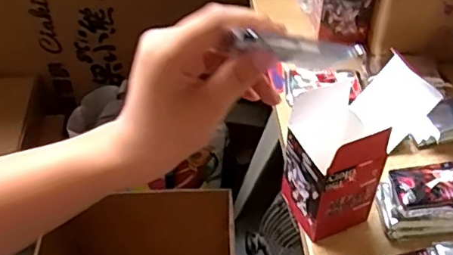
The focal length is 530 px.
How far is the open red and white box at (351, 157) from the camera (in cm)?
49.0
